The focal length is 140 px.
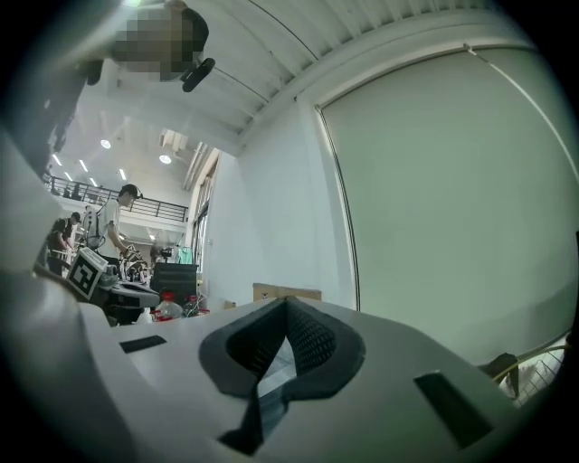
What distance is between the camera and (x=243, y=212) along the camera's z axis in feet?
4.531

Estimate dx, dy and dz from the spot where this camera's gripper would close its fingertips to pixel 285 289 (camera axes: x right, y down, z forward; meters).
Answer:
(-0.004, 0.320, 0.670)

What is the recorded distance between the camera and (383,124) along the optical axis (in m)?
0.666

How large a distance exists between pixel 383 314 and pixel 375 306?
0.192 feet

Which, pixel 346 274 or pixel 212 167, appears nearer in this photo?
pixel 346 274

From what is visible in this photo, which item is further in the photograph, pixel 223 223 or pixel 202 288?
pixel 202 288

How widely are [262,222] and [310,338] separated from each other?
105.1cm

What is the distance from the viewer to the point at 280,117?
4.061 ft

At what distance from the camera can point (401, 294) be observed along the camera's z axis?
0.513m

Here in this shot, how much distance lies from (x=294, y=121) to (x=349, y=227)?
1.044 meters

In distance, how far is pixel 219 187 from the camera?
2.270 metres

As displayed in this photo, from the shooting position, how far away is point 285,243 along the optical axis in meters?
0.875

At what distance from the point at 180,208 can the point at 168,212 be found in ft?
1.654

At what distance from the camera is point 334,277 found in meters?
0.584

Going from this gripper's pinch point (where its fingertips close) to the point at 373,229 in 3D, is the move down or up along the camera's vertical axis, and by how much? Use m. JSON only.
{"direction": "up", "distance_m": 0.047}

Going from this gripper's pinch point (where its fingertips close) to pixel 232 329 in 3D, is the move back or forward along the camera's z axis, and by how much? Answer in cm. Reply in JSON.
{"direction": "back", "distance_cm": 4.3}

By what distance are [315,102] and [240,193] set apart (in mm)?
1275

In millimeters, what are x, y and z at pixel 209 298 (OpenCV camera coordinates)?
(-844, 771, 1264)

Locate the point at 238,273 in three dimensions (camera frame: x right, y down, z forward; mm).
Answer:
(-483, 451, 1268)

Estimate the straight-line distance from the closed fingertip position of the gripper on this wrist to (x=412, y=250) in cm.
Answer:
73.7

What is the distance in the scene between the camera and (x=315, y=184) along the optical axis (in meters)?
0.755

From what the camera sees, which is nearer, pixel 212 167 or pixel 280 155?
pixel 280 155

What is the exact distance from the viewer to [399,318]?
488mm

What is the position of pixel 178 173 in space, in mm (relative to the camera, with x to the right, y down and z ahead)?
(-4626, -2345, 4669)

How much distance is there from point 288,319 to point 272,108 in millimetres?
1836

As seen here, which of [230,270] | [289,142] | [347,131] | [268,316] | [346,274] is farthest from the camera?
[230,270]

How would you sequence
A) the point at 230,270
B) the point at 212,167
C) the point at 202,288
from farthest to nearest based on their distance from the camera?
1. the point at 212,167
2. the point at 202,288
3. the point at 230,270
